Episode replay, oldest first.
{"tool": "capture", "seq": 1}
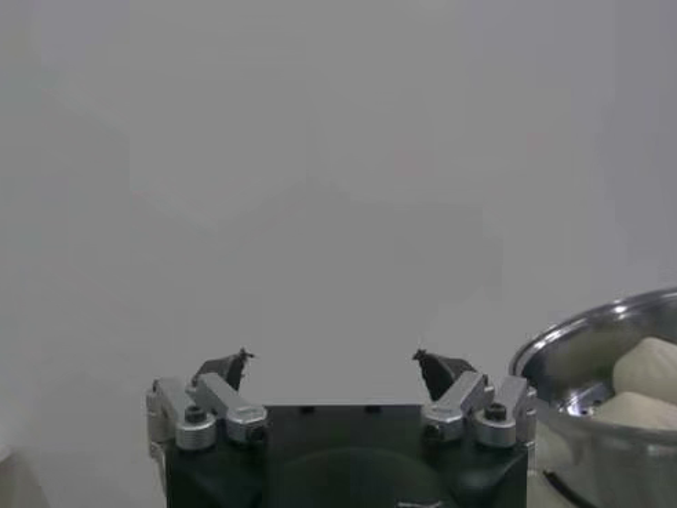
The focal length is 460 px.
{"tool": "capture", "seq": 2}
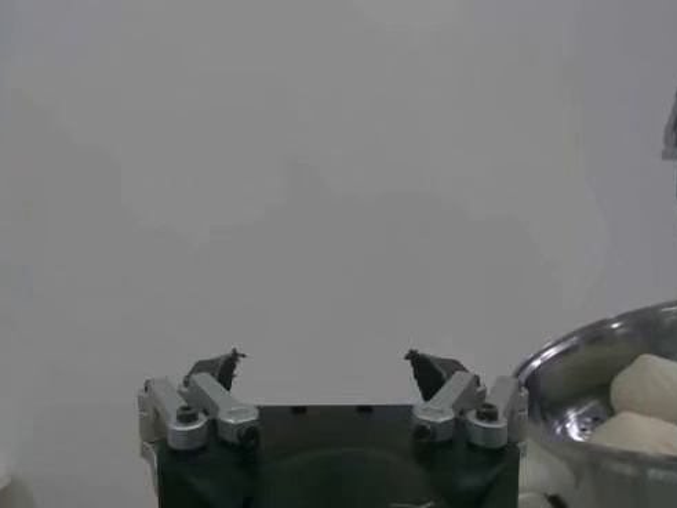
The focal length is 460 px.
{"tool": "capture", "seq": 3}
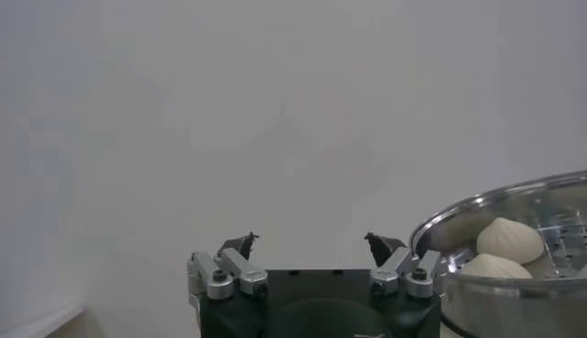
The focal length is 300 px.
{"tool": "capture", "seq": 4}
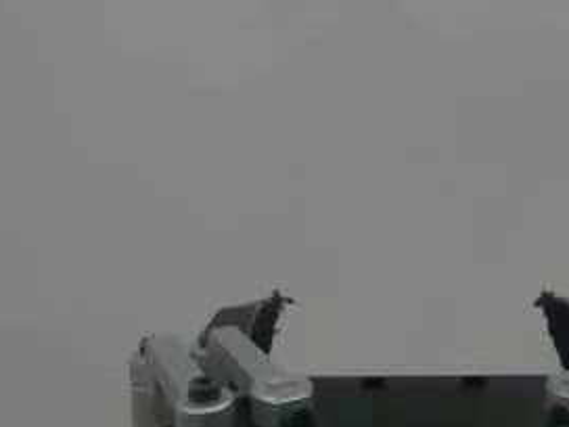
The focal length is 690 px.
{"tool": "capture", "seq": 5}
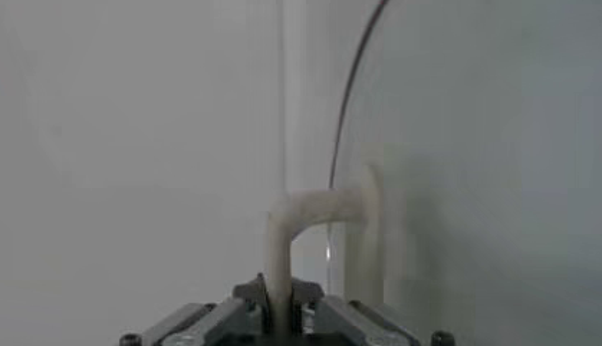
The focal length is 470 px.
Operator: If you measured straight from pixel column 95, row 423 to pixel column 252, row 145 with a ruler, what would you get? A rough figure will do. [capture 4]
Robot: About 303 mm.
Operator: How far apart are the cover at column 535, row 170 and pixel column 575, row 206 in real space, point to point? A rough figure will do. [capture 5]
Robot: About 19 mm.
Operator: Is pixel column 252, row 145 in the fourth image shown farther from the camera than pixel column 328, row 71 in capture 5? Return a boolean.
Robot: True
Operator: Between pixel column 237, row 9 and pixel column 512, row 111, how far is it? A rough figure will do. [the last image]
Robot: About 445 mm.
